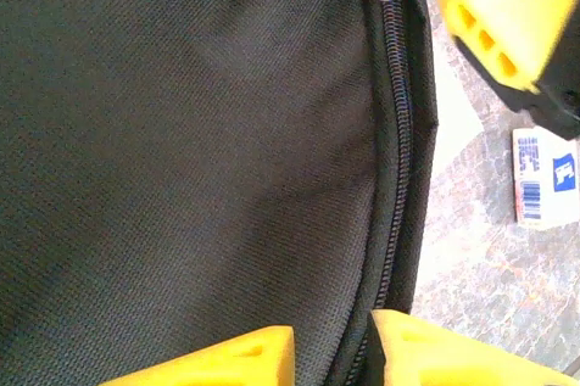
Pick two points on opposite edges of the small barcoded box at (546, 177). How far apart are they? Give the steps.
Actual size ≈ 4.8 cm
Opposite edges: (514, 179), (575, 176)
Size in the image = √((575 − 514)² + (179 − 176)²) = 61 px
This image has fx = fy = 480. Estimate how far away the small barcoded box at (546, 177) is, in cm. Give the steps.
Distance = focal length × actual size ÷ size in the image = 480 × 4.8 ÷ 61 = 37.8 cm
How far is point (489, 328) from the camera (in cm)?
35.3
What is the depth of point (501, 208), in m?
0.365
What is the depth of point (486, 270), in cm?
35.3
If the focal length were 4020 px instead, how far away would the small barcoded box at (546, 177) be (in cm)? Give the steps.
Distance = focal length × actual size ÷ size in the image = 4020 × 4.8 ÷ 61 = 316.3 cm
